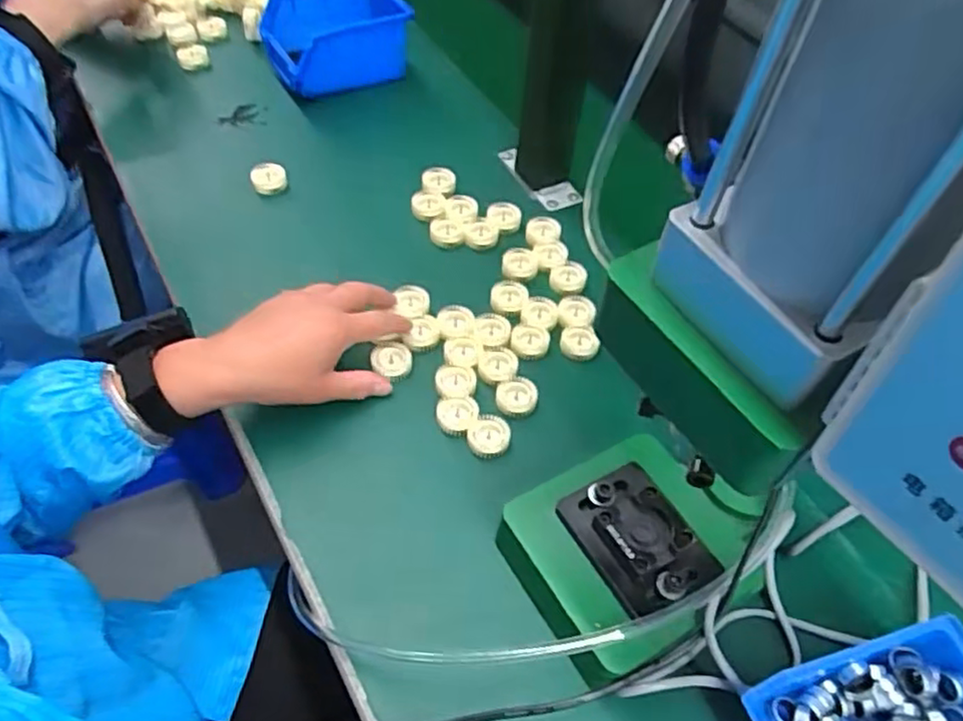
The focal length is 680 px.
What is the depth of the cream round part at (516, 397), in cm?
53.4
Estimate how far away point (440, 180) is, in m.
0.656
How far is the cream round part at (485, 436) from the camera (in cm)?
51.0
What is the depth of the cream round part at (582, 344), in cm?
56.7
